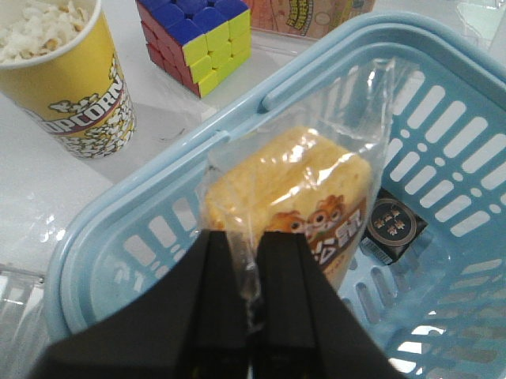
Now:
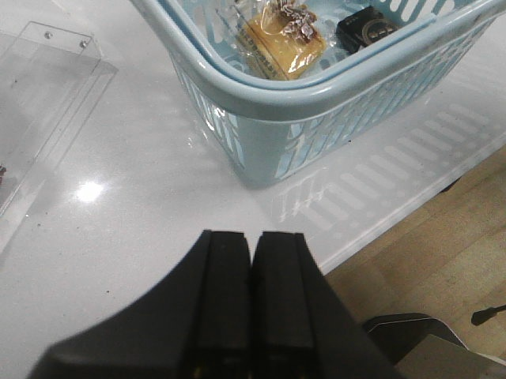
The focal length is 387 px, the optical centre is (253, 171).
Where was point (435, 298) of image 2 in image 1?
hidden
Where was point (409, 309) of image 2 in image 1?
hidden
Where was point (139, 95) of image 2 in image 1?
hidden
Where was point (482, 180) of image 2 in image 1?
hidden
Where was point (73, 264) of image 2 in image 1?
out of view
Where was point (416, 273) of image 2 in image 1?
hidden
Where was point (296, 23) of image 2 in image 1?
hidden
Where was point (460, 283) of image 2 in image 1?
hidden
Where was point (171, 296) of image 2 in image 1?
on the gripper
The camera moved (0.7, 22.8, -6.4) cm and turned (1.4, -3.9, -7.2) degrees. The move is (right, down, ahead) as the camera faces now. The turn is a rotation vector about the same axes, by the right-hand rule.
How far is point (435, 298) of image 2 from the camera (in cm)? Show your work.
In image 1: hidden, so can't triangulate
Depth by eye ≈ 111.9 cm
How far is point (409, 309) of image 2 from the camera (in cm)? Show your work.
In image 1: hidden, so can't triangulate
Depth by eye ≈ 110.4 cm
